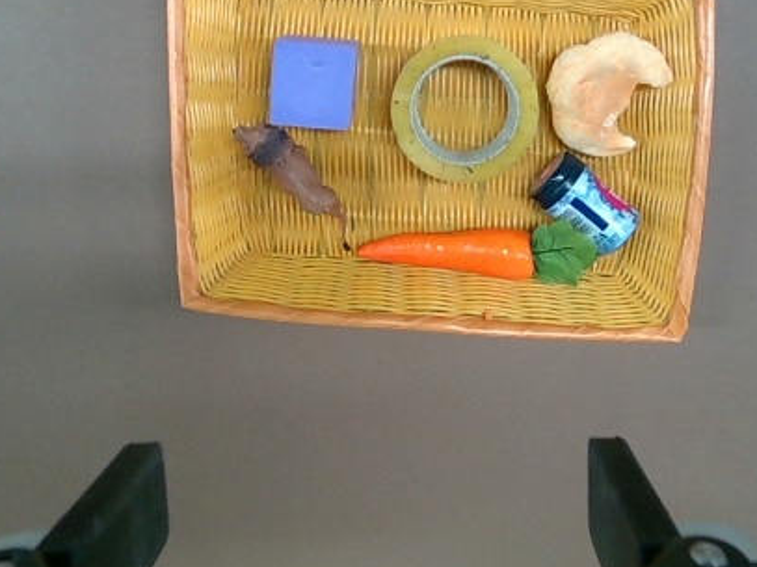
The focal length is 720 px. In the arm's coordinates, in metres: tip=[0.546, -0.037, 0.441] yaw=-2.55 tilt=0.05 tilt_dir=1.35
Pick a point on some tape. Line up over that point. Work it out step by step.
Tape: pixel (452, 166)
Spot straight below the gripper: (428, 181)
Gap right in the picture ≈ 0.021 m
Gap up in the picture ≈ 0.015 m
Picture right, in the arm's axes = (cos(yaw), sin(yaw)) = (cos(-2.55), sin(-2.55)) = (-0.830, -0.558)
Picture up, in the arm's axes = (-sin(yaw), cos(yaw)) = (0.558, -0.830)
Move = gap right × picture right + gap up × picture up = 0.021 × (-0.830, -0.558) + 0.015 × (0.558, -0.830) = (-0.009, -0.024) m
Goal = tip + move = (0.546, -0.037) + (-0.009, -0.024) = (0.537, -0.061) m
Length of the move = √((-0.009)² + (-0.024)²) = 0.026 m
Lined up before moving (within 0.02 m)? 0.026 ≥ 0.02, so no
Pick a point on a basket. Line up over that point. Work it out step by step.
Basket: pixel (259, 259)
Spot straight below the gripper: (428, 181)
Gap right in the picture ≈ -0.138 m
Gap up in the picture ≈ -0.059 m
Picture right, in the arm's axes = (cos(yaw), sin(yaw)) = (cos(-2.55), sin(-2.55)) = (-0.830, -0.558)
Picture up, in the arm's axes = (-sin(yaw), cos(yaw)) = (0.558, -0.830)
Move = gap right × picture right + gap up × picture up = -0.138 × (-0.830, -0.558) + (-0.059) × (0.558, -0.830) = (0.082, 0.126) m
Goal = tip + move = (0.546, -0.037) + (0.082, 0.126) = (0.628, 0.089) m
Length of the move = √(0.082² + 0.126²) = 0.150 m
Lined up before moving (within 0.02 m)? 0.150 ≥ 0.02, so no
